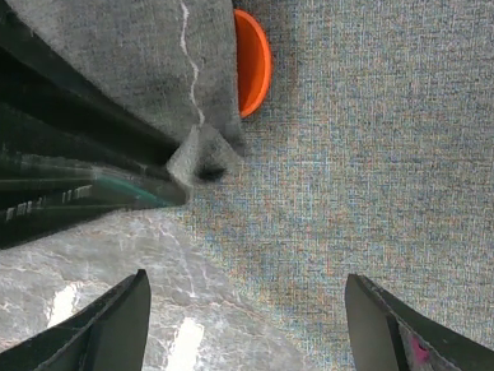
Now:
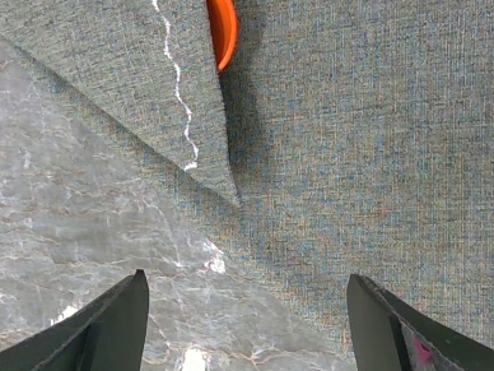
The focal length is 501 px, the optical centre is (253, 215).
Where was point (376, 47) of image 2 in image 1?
[421, 99]
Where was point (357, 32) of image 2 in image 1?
[401, 81]
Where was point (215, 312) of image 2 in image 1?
[227, 346]
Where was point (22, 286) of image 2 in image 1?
[29, 298]
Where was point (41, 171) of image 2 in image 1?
hidden
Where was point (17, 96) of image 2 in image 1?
hidden
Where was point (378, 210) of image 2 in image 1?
[407, 266]
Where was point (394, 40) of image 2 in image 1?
[441, 93]
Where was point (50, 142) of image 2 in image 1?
hidden
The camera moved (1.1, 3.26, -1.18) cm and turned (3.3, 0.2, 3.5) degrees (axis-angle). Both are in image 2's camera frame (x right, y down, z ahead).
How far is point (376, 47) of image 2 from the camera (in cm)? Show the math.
In image 1: (421, 99)
Lens distortion: small
Corrected for the turn = (421, 99) rotated by (-3.3, -0.2, -3.5) degrees = (411, 119)
Parallax in y = 119 - 47 = 72 px
Pixels from centre = 119 - 215 = -96 px
Depth = (focal length × move down - pixels from centre × move ahead) / parallax = (501 × 3.26 - (-96) × (-1.18)) / 72 = (1633.26 - 113.28) / 72 = 1519.98 / 72 = 21.1 cm
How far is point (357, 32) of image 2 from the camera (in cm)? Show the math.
In image 1: (401, 81)
Lens distortion: small
Corrected for the turn = (401, 81) rotated by (-3.3, -0.2, -3.5) degrees = (390, 103)
Parallax in y = 103 - 32 = 71 px
Pixels from centre = 103 - 215 = -112 px
Depth = (focal length × move down - pixels from centre × move ahead) / parallax = (501 × 3.26 - (-112) × (-1.18)) / 71 = (1633.26 - 132.16) / 71 = 1501.1 / 71 = 21.1 cm
